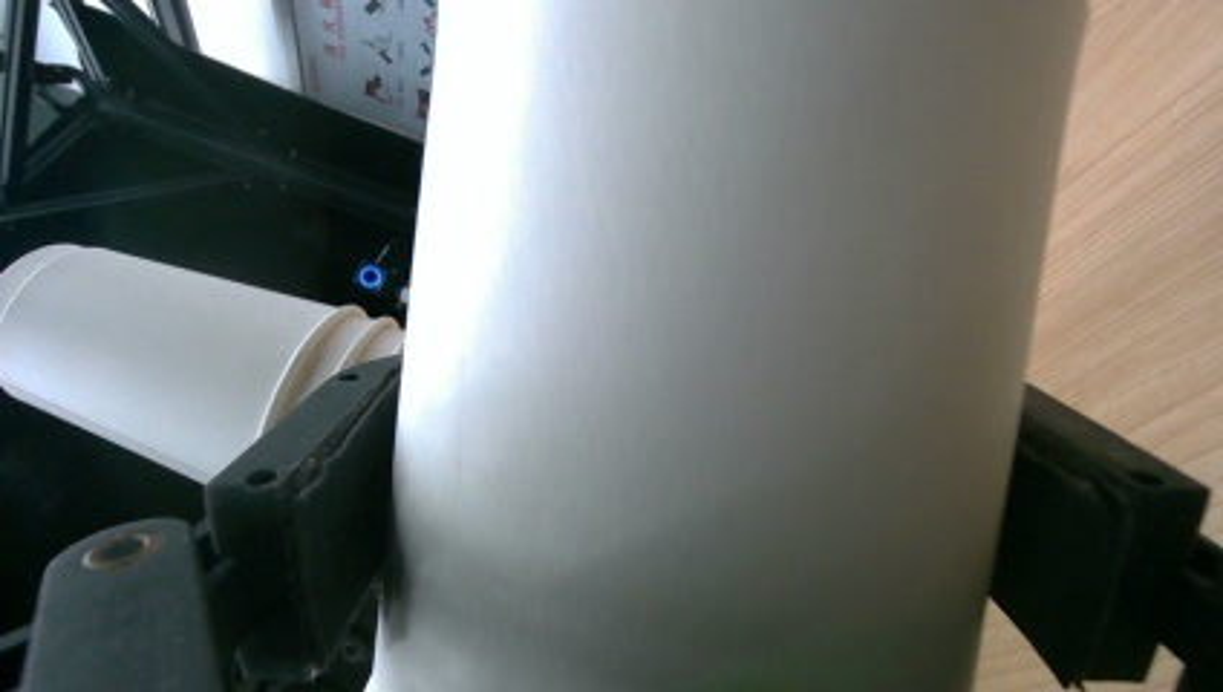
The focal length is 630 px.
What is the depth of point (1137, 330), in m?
0.180
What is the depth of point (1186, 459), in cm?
15.5
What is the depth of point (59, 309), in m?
0.216
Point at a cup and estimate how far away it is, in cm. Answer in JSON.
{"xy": [722, 289], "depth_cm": 5.3}
